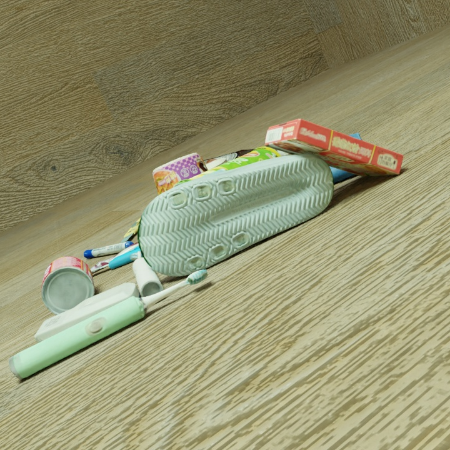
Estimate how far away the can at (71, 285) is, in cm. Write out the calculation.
Opposite edges: (63, 256), (63, 312)
Actual span ≈ 7.4 cm
Apparent span = 312 - 256 = 56 px
Focal length ≈ 570 px
Depth = focal length · actual span / apparent span = 570 · 7.4 / 56 = 75.3 cm
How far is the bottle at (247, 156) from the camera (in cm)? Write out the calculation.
Opposite edges: (205, 169), (283, 151)
Actual span ≈ 16.3 cm
Apparent span = √((283 - 205)² + (169 - 151)²) = 80 px
Depth = focal length · actual span / apparent span = 570 · 16.3 / 80 = 116.1 cm
